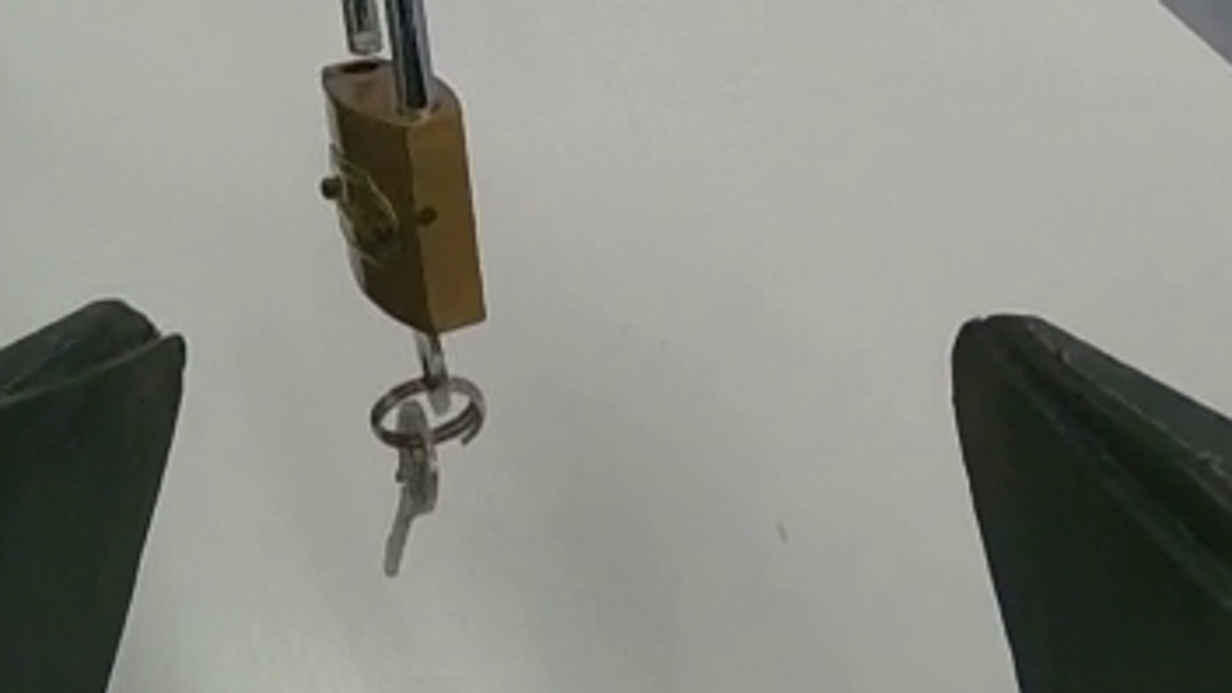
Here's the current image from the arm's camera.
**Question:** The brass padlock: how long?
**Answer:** About 3.0 centimeters.

